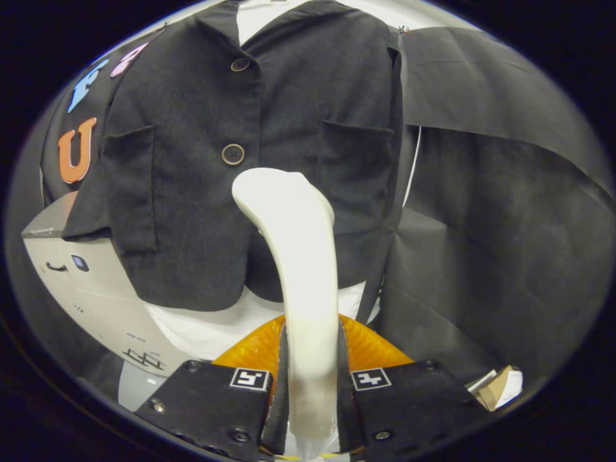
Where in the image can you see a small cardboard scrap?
[499,388]

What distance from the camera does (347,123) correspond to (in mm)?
200

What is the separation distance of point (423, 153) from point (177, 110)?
822mm

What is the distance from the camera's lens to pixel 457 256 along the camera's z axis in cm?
60.7

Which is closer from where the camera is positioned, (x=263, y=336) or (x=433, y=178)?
(x=263, y=336)

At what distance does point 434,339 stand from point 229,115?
3.585 feet

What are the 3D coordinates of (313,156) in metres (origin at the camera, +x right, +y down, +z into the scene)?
(0.005, -0.090, 0.204)

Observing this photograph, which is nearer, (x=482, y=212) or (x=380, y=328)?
(x=482, y=212)

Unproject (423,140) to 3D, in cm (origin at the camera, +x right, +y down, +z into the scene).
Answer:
(45.4, -41.6, 65.4)

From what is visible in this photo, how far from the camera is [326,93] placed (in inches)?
7.05

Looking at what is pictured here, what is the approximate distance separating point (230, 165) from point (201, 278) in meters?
0.150

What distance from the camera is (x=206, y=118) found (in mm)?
154

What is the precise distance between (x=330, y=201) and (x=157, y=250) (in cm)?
21.3

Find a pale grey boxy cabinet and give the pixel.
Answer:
[92,282]

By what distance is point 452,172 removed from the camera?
22.57 inches

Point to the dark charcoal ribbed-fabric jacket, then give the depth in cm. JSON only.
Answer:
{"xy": [188, 193], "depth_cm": 18.0}

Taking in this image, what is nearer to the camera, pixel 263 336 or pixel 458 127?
pixel 263 336

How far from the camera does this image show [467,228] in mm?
557

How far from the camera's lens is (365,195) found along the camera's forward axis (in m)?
0.245

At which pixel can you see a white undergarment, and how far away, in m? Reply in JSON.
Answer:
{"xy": [201, 330], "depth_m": 0.253}

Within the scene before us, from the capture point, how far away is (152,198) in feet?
0.560
